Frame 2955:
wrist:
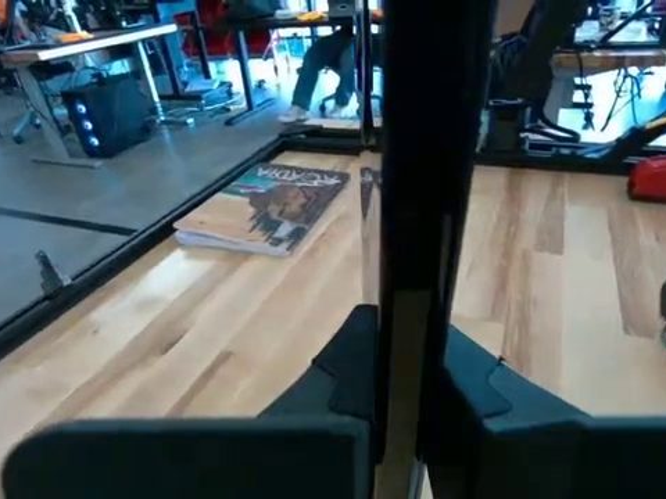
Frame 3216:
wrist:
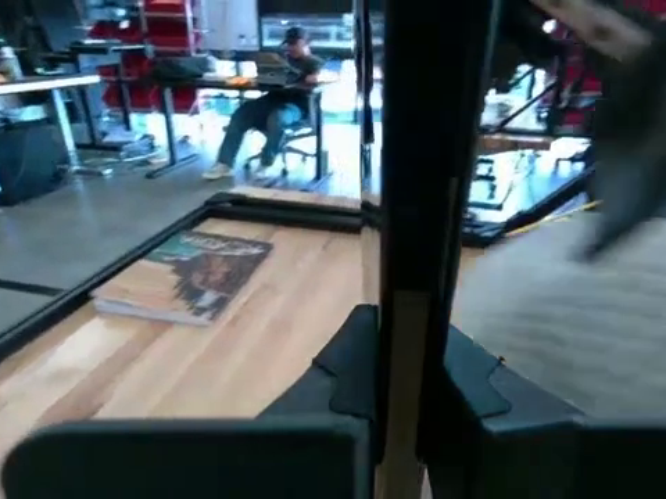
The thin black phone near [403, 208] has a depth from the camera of 6.0 cm.
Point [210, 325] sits 52.3 cm from the camera.
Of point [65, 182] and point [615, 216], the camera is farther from point [65, 182].
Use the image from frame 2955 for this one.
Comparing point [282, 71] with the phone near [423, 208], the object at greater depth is point [282, 71].
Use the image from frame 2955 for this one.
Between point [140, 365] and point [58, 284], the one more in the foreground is point [140, 365].
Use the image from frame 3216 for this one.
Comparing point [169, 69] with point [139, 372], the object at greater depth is point [169, 69].
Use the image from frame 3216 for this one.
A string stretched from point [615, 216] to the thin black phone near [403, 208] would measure 10.0 cm.
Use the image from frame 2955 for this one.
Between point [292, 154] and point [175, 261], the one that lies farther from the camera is point [292, 154].
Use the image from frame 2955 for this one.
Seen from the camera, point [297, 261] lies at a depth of 49.5 cm.
